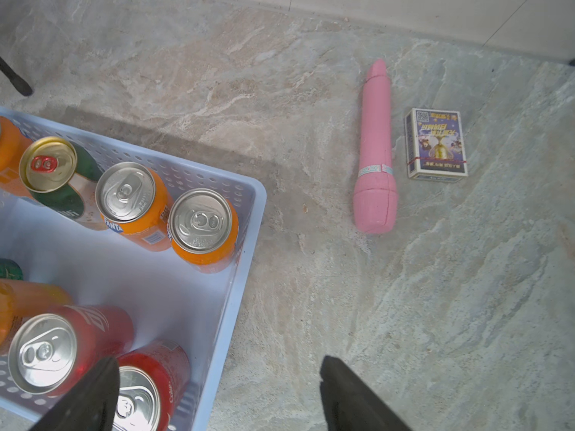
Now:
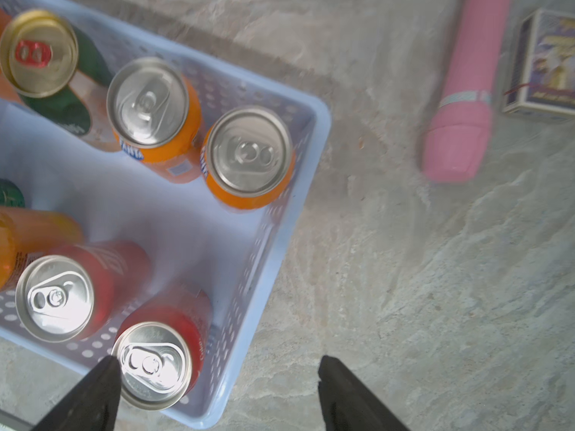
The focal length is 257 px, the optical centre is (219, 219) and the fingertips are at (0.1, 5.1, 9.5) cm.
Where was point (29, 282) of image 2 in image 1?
[22, 339]
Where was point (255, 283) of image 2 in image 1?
[219, 329]
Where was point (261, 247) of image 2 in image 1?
[226, 299]
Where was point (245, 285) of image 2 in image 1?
[215, 336]
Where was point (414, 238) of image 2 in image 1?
[363, 282]
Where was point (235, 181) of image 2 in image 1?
[192, 242]
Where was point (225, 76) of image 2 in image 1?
[187, 168]
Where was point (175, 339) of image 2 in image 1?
[147, 382]
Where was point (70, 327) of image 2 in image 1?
[54, 379]
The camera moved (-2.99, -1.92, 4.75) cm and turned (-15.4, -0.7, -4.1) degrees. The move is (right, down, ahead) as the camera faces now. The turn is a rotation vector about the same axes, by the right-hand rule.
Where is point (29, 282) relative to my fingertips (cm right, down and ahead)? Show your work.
Match in image 1: (22, 339)
Lens distortion: small, but non-square pixels can throw off triangulation
Depth by eye ≈ 17.4 cm
Right of the camera ≈ -12.9 cm
Down from the camera ≈ 3.9 cm
Offset = (right, down, depth) - fingertips = (-12.9, 3.9, 17.4) - (0.1, 5.1, 9.5) = (-13.0, -1.2, 7.9) cm
Between the fingers? no
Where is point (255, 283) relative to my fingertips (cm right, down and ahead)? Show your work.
Match in image 1: (219, 329)
Lens distortion: small
Without the rotation = (219, 329) rotated by (15.4, 0.7, 4.1) degrees = (217, 254)
Shift in x = 217 - 255 = -38 px
Pixels from centre = 217 - 219 = -2 px
Depth = (focal length · move right - pixels from centre · move ahead) / shift = (257 · (-2.99) - (-2) · 4.75) / (-38) = (-768.43 - (-9.5)) / (-38) = -758.93 / (-38) = 20.0 cm
Right of the camera ≈ 2.8 cm
Down from the camera ≈ 4.6 cm
Offset = (right, down, depth) - fingertips = (2.8, 4.6, 20.0) - (0.1, 5.1, 9.5) = (2.7, -0.5, 10.5) cm
Between the fingers? no
